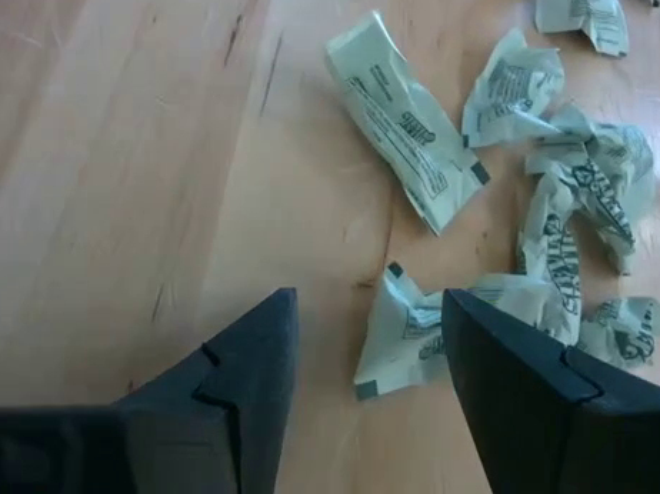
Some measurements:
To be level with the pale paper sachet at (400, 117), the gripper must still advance 0.040 m.
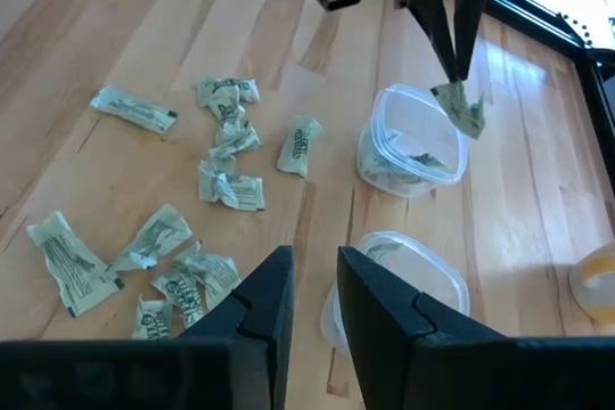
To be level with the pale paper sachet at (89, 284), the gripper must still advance 0.093 m.
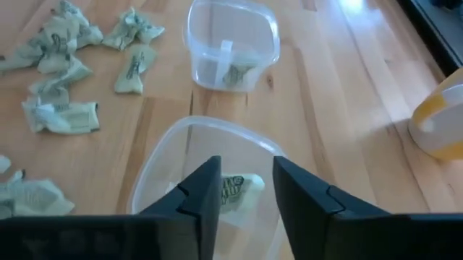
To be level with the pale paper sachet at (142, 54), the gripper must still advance 0.149 m.
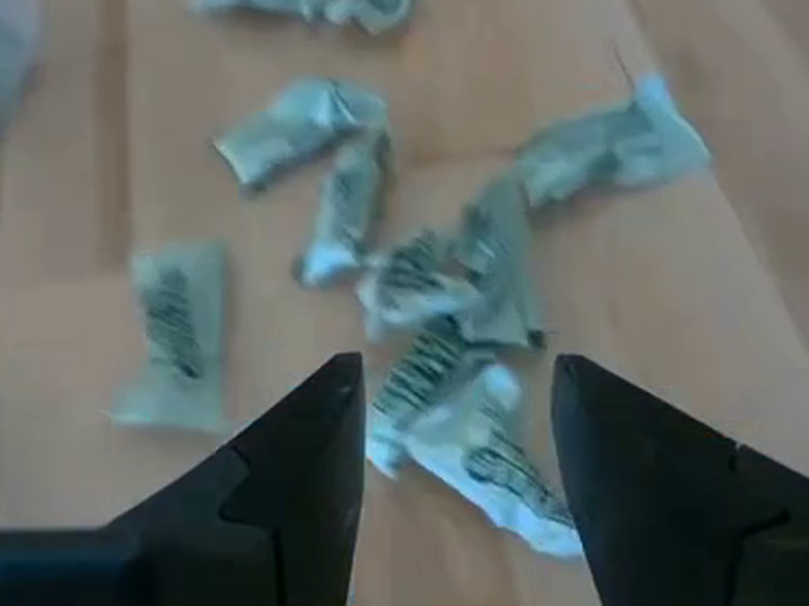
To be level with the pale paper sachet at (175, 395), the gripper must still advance 0.062 m.
